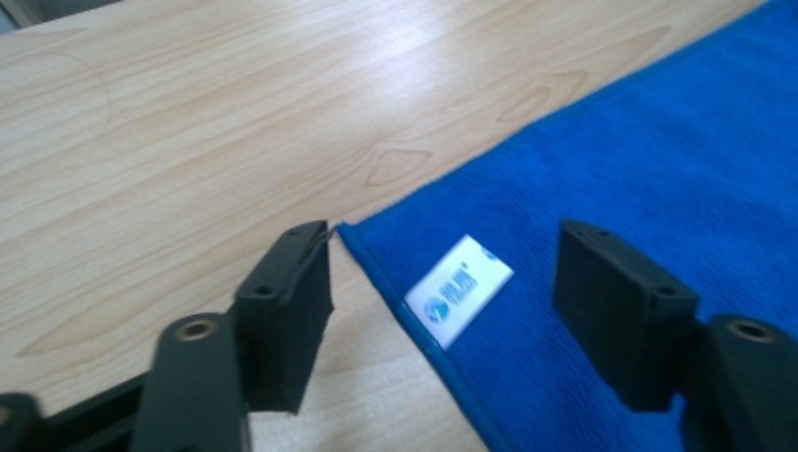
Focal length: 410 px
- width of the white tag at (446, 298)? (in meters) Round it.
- Around 0.02 meters across.
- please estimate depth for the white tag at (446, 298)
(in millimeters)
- It's about 141 millimeters away.
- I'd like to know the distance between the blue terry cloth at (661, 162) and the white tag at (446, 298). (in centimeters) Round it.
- Around 11 centimeters, point to point.
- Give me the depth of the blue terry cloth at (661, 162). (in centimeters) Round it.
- Somewhere near 17 centimeters.
